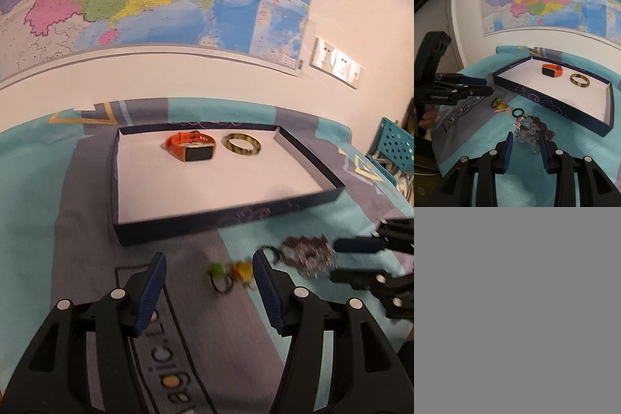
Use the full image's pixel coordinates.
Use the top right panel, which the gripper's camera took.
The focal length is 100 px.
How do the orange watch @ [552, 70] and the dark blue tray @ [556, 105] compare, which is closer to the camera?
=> dark blue tray
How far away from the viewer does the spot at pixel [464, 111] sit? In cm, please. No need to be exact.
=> 21
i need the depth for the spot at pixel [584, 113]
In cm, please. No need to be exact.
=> 12
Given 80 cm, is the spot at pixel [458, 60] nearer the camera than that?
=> no
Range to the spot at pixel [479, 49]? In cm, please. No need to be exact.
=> 78
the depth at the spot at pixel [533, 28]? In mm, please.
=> 356
